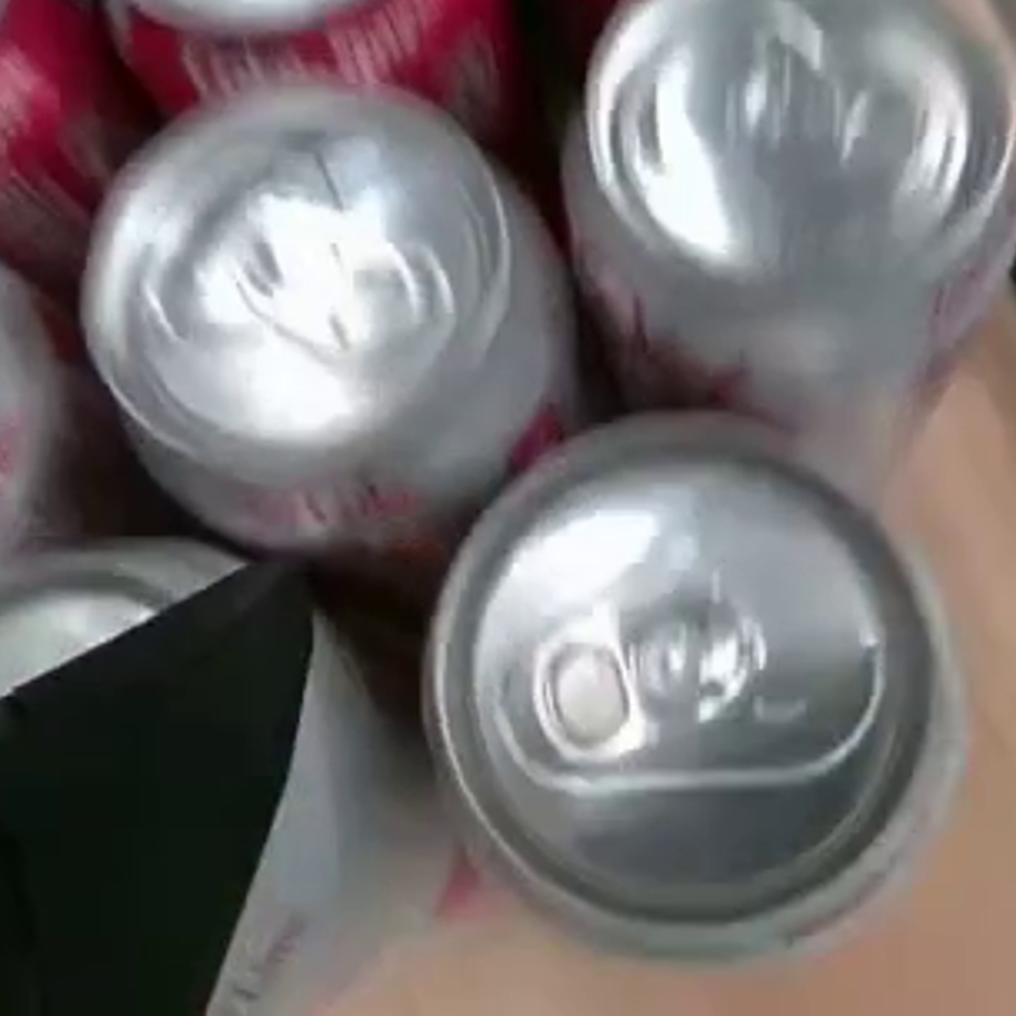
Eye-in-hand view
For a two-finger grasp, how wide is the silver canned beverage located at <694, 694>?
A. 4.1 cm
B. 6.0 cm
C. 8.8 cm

B

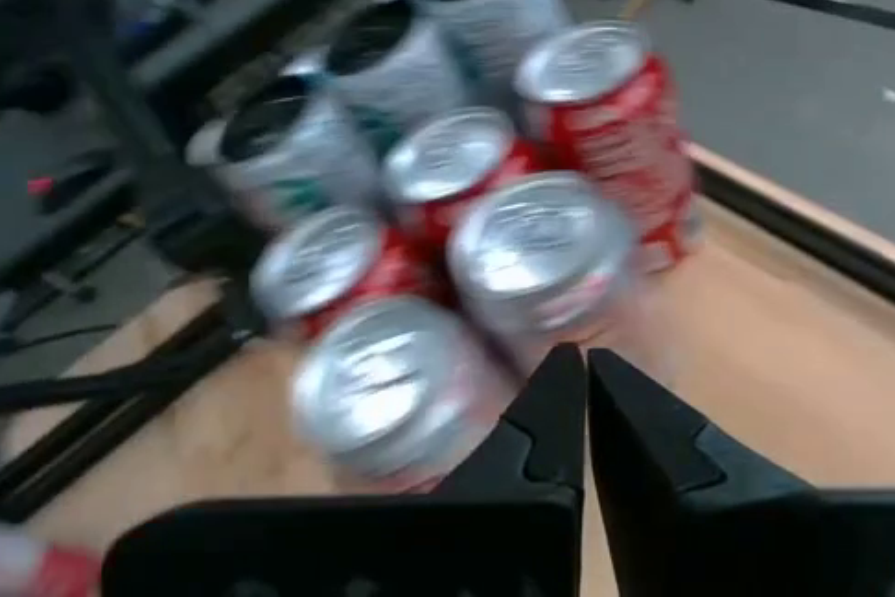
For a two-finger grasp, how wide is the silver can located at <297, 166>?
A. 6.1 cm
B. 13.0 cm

A

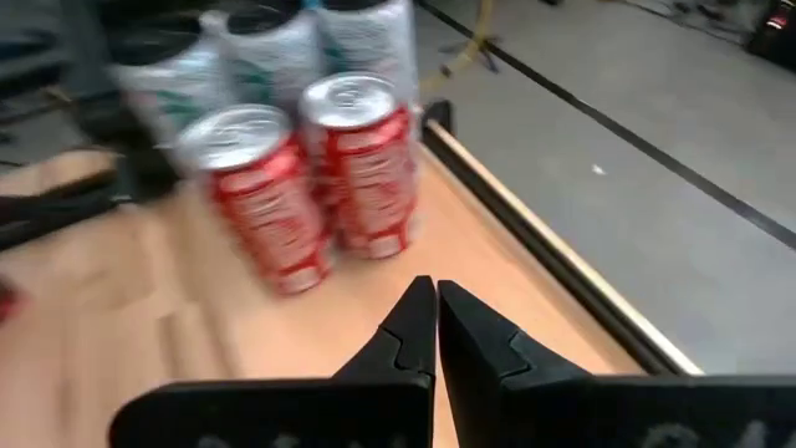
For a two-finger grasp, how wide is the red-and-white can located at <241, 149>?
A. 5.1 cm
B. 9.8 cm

A

